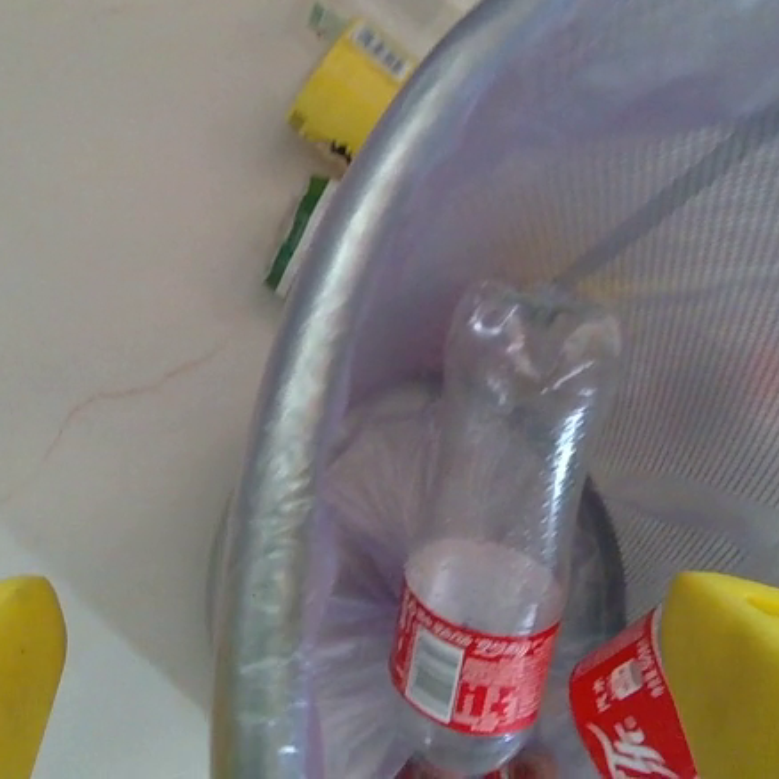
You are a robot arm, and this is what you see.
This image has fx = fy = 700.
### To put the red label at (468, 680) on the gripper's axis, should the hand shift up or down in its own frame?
It's down.

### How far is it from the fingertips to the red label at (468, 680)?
That's about 17.1 cm.

